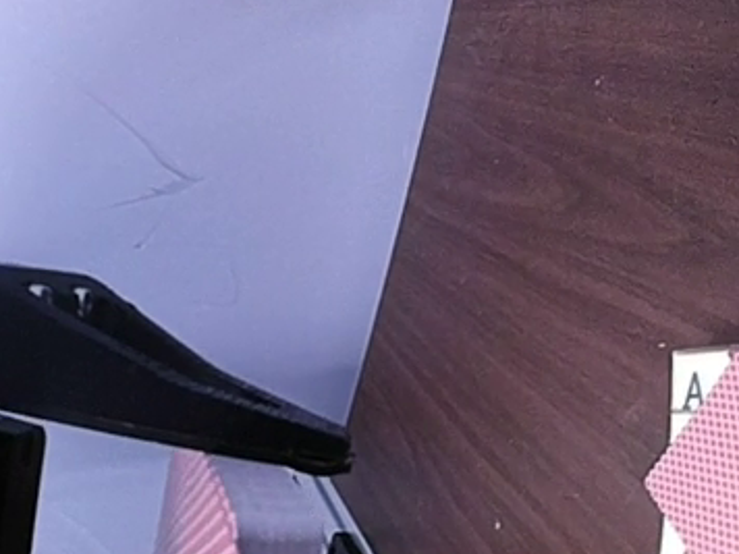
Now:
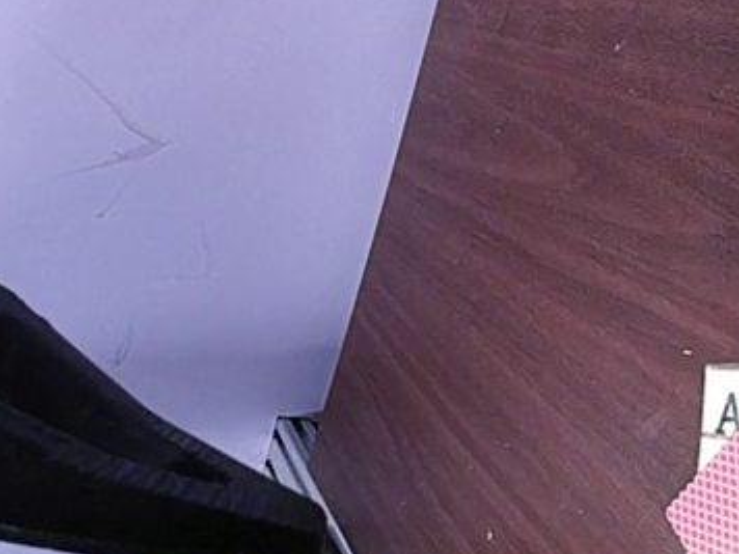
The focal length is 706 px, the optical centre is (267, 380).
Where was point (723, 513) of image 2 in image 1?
[692, 477]
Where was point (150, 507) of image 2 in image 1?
[223, 408]
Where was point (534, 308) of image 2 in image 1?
[531, 317]
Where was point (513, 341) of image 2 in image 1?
[514, 348]
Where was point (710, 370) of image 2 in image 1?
[677, 355]
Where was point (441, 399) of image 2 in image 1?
[452, 406]
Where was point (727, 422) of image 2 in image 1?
[692, 398]
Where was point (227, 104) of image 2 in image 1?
[253, 143]
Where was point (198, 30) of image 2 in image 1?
[225, 74]
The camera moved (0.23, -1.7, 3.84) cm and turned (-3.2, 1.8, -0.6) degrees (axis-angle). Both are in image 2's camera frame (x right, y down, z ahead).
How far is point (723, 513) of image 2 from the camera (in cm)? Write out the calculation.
In image 1: (692, 477)
Lens distortion: too large to triangulate
Estimated depth ≈ 17.9 cm
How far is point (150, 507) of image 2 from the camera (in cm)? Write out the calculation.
In image 1: (223, 408)
Lens distortion: small
Without the rotation = (223, 408) rotated by (3.2, -1.8, 0.6) degrees = (201, 368)
Shift in y = 368 - 507 = -139 px
Pixels from centre = 368 - 380 = -12 px
Depth = (focal length * move down - pixels from centre * move ahead) / shift = (706 * (-1.7) - (-12) * 3.84) / (-139) = (-1200.2 - (-46.08)) / (-139) = -1154.12 / (-139) = 8.3 cm
